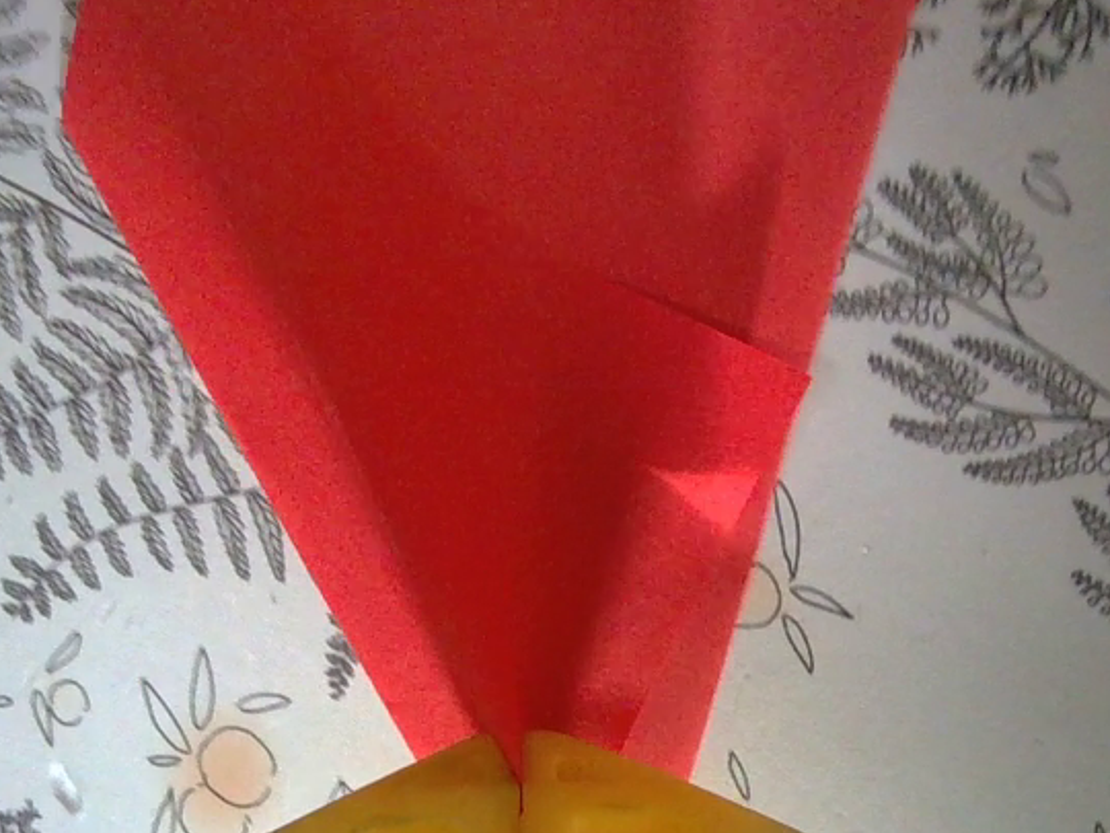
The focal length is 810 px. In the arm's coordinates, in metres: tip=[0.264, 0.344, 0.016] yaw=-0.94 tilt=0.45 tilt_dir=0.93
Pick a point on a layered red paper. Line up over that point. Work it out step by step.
Layered red paper: at (488, 245)
Going straight down, the gripper lands at: (523, 765)
Error right in the image ≈ -0.002 m
Error up in the image ≈ 0.061 m
Image right, in the arm's axes = (cos(yaw), sin(yaw)) = (cos(-0.94), sin(-0.94)) = (0.590, -0.808)
Image up, in the arm's axes = (-sin(yaw), cos(yaw)) = (0.808, 0.590)
Move = error right * image right + error up * image up = -0.002 * (0.590, -0.808) + 0.061 * (0.808, 0.590) = (0.048, 0.038) m
Target = tip + move = (0.264, 0.344) + (0.048, 0.038) = (0.312, 0.382) m
Length of the move = sqrt(0.048^2 + 0.038^2) = 0.061 m
Lined up already (within 0.02 m)? 0.061 >= 0.02, so no
